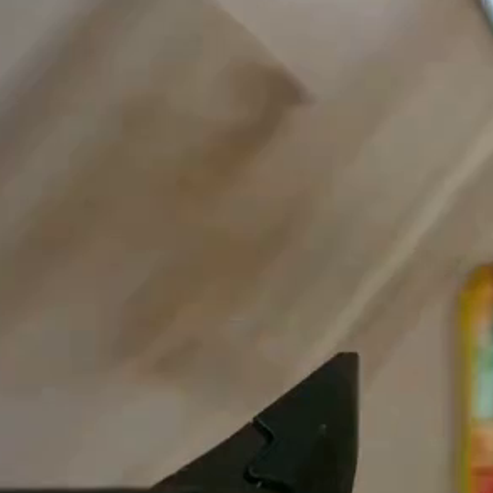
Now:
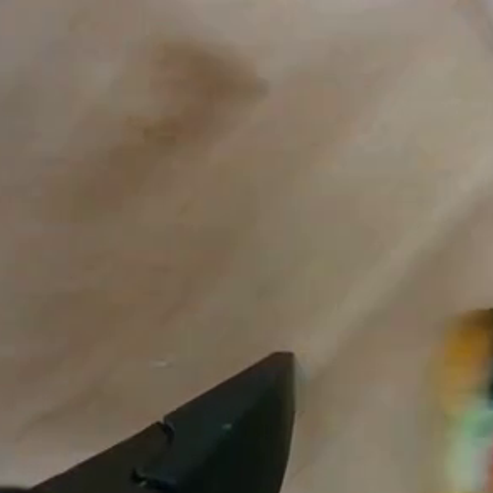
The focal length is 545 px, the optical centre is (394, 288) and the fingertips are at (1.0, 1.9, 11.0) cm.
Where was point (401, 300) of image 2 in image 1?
[426, 257]
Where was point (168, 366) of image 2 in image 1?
[244, 321]
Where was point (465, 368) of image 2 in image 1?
[477, 312]
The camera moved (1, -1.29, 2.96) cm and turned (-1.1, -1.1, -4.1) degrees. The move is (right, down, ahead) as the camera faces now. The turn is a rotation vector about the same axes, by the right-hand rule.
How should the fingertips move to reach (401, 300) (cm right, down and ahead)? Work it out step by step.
Same point in image 1: (426, 257)
Lens distortion: small
Without the rotation = (426, 257) rotated by (1.1, 1.1, 4.1) degrees = (439, 249)
Shift in y = 249 - 300 = -51 px
Pixels from centre = 249 - 288 = -39 px
Depth = (focal length · move down - pixels from centre · move ahead) / shift = (545 · (-1.29) - (-39) · 2.96) / (-51) = (-703.05 - (-115.44)) / (-51) = -587.61 / (-51) = 11.5 cm
Right of the camera = (x - centre x) · depth / focal length = (401 - 394) · 11.5 / 545 = 0.1 cm
Down from the camera = (y - centre y) · depth / focal length = (300 - 288) · 11.5 / 545 = 0.3 cm
From the fingertips = (right, down, depth) - fingertips = (0.1, 0.3, 11.5) - (1.0, 1.9, 11.0) = (-0.9, -1.6, 0.5) cm
Between the fingers? maybe
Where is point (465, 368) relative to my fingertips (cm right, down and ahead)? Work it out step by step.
Same point in image 1: (477, 312)
Lens distortion: small
Without the rotation = (477, 312) rotated by (1.1, 1.1, 4.1) degrees = (486, 308)
Shift in y = 308 - 368 = -60 px
Pixels from centre = 308 - 288 = 20 px
Depth = (focal length · move down - pixels from centre · move ahead) / shift = (545 · (-1.29) - 20 · 2.96) / (-60) = (-703.05 - 59.2) / (-60) = -762.25 / (-60) = 12.7 cm
Right of the camera = (x - centre x) · depth / focal length = (465 - 394) · 12.7 / 545 = 1.7 cm
Down from the camera = (y - centre y) · depth / focal length = (368 - 288) · 12.7 / 545 = 1.9 cm
From the fingertips = (right, down, depth) - fingertips = (1.7, 1.9, 12.7) - (1.0, 1.9, 11.0) = (0.7, 0.0, 1.7) cm
Between the fingers? no
